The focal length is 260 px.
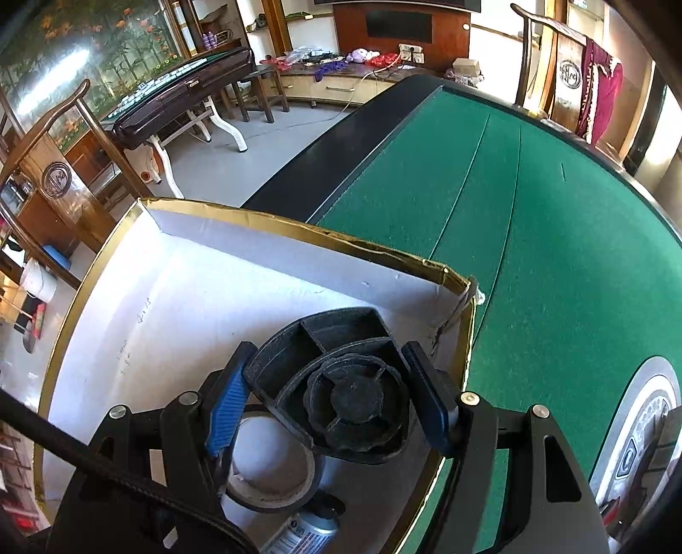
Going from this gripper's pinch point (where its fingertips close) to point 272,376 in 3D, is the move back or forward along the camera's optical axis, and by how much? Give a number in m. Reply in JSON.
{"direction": "back", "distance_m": 0.030}

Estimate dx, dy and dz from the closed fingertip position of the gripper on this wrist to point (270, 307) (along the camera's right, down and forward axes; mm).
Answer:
(-36, -21, 23)

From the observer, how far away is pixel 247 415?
4.76 inches

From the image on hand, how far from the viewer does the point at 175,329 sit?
0.492 feet

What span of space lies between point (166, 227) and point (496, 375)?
25.1 cm

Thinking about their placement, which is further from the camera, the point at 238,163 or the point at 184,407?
the point at 238,163

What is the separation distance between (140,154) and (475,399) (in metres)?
2.09

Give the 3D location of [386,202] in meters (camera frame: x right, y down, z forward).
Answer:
(0.044, -0.059, 0.191)

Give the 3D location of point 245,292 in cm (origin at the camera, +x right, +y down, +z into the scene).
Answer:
(-5.2, 0.8, 15.8)

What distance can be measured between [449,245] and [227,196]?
140.9cm

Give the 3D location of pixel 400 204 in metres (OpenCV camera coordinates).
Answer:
(0.055, -0.058, 0.189)

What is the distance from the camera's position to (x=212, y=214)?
0.15 m

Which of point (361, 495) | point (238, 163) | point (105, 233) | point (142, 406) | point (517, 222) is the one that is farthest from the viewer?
point (238, 163)

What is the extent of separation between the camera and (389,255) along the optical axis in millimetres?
123

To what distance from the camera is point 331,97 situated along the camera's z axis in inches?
62.43

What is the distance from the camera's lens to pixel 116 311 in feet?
0.51

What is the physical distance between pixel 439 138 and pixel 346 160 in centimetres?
10.8

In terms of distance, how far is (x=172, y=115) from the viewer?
2.905 feet

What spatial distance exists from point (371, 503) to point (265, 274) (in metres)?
0.15

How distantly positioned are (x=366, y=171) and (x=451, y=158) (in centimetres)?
8.7

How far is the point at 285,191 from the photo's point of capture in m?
0.21

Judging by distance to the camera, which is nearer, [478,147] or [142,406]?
[142,406]

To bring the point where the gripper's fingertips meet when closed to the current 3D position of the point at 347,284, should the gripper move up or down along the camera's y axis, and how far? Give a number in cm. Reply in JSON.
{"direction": "up", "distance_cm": 3.4}

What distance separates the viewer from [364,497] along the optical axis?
9.7 centimetres

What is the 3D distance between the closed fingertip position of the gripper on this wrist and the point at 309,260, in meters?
0.05

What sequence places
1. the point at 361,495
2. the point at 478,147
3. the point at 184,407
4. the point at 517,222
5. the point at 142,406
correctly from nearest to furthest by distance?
1. the point at 184,407
2. the point at 361,495
3. the point at 142,406
4. the point at 517,222
5. the point at 478,147
